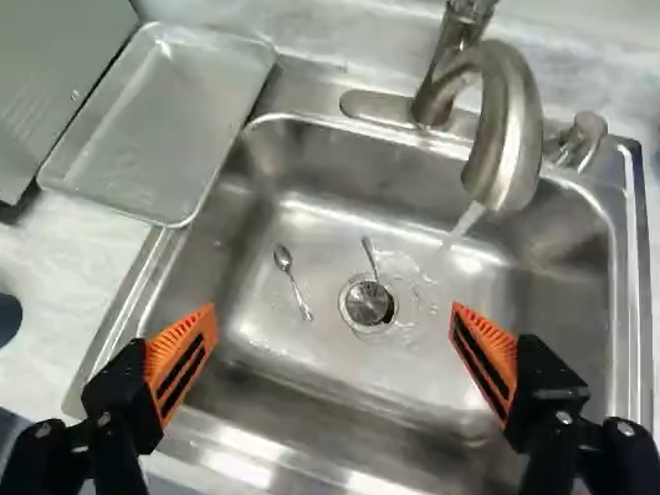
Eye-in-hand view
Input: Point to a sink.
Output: x=282, y=361
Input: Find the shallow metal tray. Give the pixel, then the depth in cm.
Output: x=158, y=118, 44.3 centimetres
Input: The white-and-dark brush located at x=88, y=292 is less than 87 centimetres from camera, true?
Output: I can't answer that: there isn't a white-and-dark brush in the photo.
